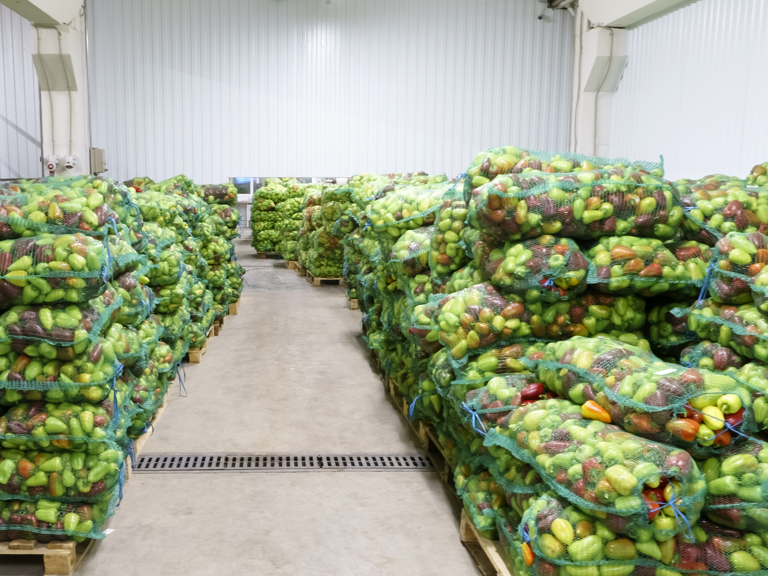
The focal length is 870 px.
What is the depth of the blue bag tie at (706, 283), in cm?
308.6
